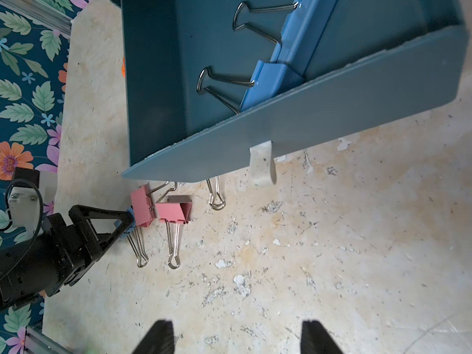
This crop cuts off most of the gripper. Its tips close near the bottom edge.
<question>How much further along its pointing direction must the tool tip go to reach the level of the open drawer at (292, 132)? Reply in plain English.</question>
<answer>That'd be 7.6 cm.</answer>
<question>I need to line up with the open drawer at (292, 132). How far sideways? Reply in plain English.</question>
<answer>Approximately 3.1 cm right.</answer>
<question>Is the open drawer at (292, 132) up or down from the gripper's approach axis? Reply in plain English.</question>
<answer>It's up.</answer>
